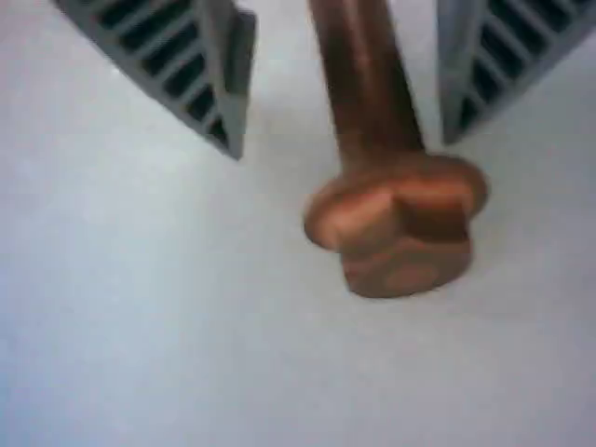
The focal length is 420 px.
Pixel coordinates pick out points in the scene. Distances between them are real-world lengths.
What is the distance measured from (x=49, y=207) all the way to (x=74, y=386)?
56mm

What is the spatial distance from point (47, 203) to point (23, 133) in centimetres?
1.9

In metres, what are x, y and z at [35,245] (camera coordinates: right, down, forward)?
(-0.074, 0.006, 0.119)

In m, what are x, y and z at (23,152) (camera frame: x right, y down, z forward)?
(-0.074, -0.019, 0.114)

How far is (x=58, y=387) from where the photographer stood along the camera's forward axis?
129 mm

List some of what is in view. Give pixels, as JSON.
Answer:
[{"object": "copper bolt", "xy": [391, 224]}]

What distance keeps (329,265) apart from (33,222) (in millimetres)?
88

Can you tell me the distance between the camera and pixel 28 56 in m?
0.110

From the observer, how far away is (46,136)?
0.114 metres

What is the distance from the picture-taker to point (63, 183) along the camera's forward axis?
0.386ft

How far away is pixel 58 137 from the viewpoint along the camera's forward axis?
0.378 feet

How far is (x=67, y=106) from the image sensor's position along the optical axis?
11.4cm

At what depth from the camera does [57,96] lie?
0.113 meters

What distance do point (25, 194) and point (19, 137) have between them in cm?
1.5

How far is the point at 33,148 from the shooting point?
11.4cm
